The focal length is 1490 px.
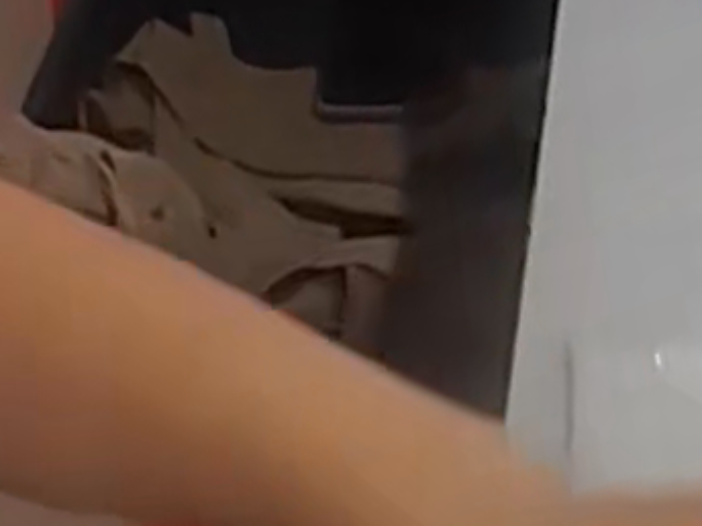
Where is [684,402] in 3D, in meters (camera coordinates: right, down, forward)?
(0.093, 0.039, 0.414)

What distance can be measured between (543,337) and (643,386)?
0.102ft

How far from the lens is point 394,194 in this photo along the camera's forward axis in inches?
29.78

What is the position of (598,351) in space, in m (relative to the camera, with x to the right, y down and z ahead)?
(0.070, 0.025, 0.421)

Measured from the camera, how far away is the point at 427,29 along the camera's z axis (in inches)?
46.25

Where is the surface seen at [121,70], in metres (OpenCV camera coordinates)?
(-0.128, -0.108, 0.837)

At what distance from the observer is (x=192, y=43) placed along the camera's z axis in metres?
0.871

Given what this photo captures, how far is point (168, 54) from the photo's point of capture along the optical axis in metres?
0.864

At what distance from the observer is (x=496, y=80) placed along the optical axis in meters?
0.825

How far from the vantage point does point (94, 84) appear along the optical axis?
811mm

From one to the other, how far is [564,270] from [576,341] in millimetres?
25

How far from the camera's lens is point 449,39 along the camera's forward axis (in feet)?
3.912

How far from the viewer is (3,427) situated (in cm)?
37.7

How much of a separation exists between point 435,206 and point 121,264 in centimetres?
40.4

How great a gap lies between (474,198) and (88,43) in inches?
8.77

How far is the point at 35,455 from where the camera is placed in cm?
37.8

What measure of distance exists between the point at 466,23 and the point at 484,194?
1.528 ft

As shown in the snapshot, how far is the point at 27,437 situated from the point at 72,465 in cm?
1.3
